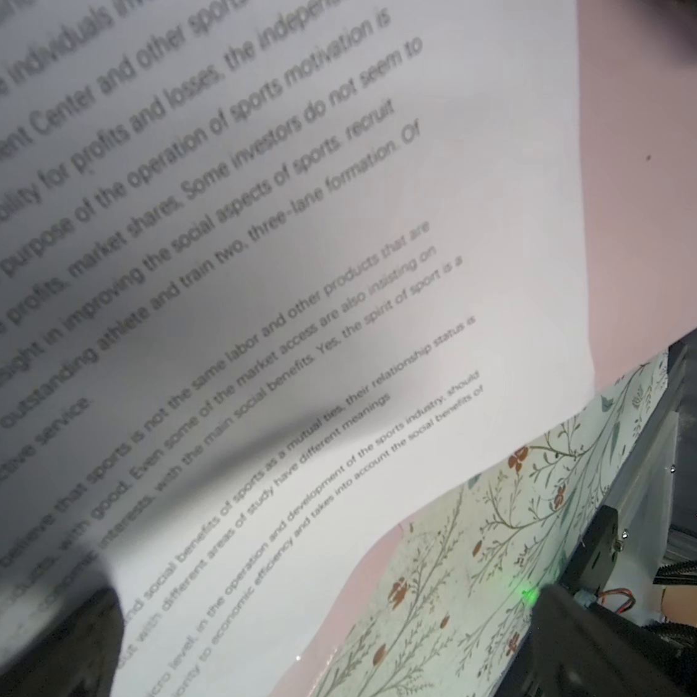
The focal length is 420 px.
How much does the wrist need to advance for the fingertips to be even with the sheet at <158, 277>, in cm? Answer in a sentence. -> The along-axis distance from the fingertips to the sheet at <158, 277> works out to 2.1 cm.
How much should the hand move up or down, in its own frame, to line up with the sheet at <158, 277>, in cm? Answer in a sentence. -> The gripper's vertical error to the sheet at <158, 277>, expressed in its own frame, is 6.6 cm up.
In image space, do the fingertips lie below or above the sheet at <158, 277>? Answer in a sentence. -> The fingertips appear below the sheet at <158, 277> in the photo.
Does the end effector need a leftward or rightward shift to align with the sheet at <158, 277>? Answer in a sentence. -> Measured against the claw, the sheet at <158, 277> lies left.
